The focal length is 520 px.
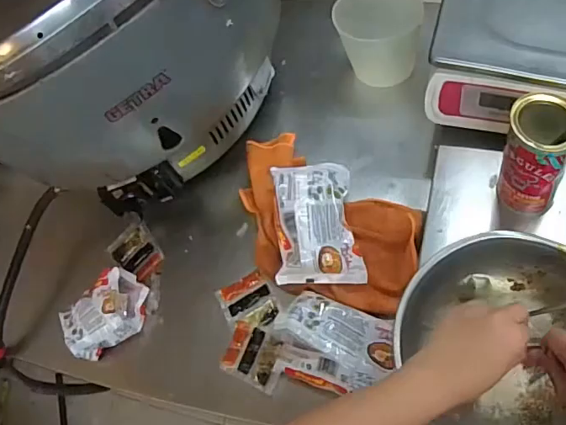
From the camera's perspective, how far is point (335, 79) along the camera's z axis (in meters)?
0.783

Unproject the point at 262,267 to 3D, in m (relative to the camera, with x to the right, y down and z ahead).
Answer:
(-0.026, 0.068, 0.653)

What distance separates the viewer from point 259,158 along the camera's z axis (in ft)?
2.281

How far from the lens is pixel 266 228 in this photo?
0.652 m

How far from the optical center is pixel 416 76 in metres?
0.749

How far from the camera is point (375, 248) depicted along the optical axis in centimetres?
62.5

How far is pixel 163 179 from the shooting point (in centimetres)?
68.2

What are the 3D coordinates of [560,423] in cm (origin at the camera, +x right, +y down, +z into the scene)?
(26.8, 20.8, 42.9)

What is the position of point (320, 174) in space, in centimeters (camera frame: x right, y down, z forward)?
(4.5, -4.6, 63.8)

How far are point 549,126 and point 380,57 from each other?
32.6cm

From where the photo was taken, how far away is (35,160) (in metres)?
0.622

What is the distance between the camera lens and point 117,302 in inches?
25.55

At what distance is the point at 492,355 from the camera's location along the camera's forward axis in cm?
36.3
